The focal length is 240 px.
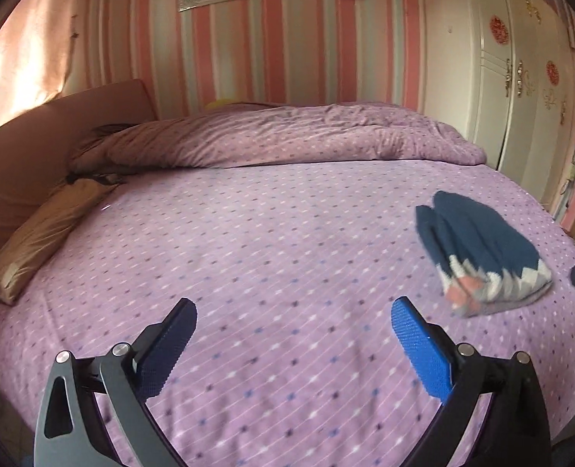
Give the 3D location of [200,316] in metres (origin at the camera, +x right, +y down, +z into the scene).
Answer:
(-0.138, 0.131, 0.343)

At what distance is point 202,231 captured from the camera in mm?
540

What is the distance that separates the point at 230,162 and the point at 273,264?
21.65 inches

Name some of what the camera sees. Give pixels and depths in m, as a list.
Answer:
- bed (253, 237): 0.510 m
- folded knit garment (481, 253): 0.306 m

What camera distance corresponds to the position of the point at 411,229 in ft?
1.673

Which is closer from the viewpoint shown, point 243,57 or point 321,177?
point 321,177

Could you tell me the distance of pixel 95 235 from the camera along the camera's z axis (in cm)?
55.3

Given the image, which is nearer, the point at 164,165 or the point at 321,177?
the point at 321,177

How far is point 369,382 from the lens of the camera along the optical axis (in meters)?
0.246

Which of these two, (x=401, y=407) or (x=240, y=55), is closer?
(x=401, y=407)

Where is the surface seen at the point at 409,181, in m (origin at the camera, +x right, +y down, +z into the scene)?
(0.405, -0.173, 0.710)

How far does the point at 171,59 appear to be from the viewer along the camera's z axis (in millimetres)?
1316

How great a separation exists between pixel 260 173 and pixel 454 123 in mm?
1347

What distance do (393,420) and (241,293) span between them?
0.984 ft

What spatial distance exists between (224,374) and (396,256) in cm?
37.4

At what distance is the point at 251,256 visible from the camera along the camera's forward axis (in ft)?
1.509

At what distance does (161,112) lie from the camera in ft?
5.191

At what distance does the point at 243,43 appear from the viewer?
129.4 cm
